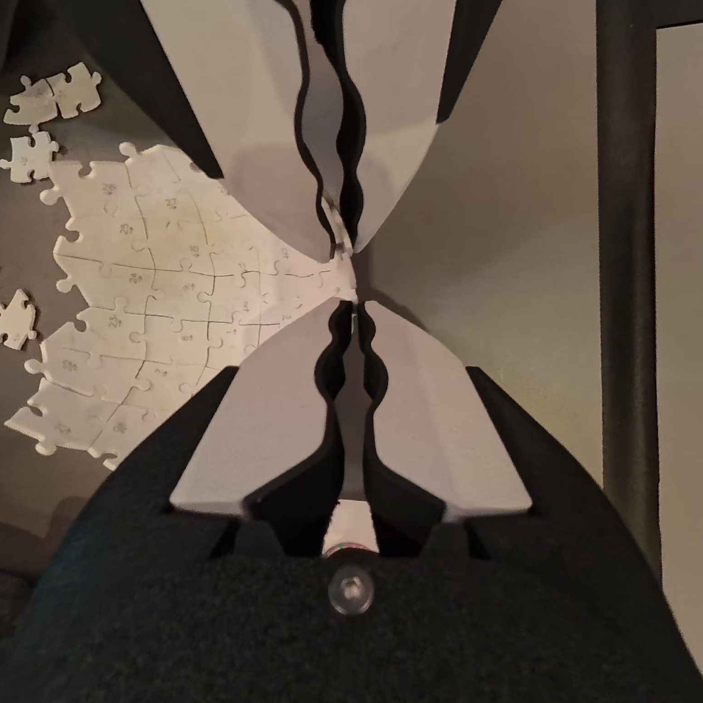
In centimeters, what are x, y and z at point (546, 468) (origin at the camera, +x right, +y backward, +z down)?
(3.7, -7.1, 2.2)

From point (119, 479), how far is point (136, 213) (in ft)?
0.444

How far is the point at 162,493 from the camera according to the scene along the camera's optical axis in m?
0.066

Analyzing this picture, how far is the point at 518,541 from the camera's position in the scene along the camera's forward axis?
0.196 feet

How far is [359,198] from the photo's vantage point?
4.43 inches

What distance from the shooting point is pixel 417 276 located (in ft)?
0.611

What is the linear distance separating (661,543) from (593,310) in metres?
0.112

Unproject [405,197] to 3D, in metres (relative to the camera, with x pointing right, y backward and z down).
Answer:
(0.028, -0.185, -0.079)

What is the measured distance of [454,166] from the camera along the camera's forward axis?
17.9 centimetres

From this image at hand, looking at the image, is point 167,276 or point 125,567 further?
point 167,276

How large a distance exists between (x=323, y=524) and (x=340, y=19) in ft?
0.668

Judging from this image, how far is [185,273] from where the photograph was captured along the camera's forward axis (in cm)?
18.1

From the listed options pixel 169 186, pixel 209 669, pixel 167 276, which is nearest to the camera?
pixel 209 669

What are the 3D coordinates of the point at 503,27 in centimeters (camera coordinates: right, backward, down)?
(7.4, -17.0, -15.7)

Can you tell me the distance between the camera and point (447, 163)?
18.0cm

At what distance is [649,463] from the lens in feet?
0.563

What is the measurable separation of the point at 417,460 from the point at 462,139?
17.0 centimetres

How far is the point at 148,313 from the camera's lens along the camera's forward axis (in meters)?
0.178

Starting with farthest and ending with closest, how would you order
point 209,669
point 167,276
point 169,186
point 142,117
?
point 142,117 → point 167,276 → point 169,186 → point 209,669

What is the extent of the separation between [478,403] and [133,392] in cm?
15.3

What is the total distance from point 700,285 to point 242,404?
0.668ft

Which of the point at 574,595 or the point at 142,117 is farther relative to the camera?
the point at 142,117
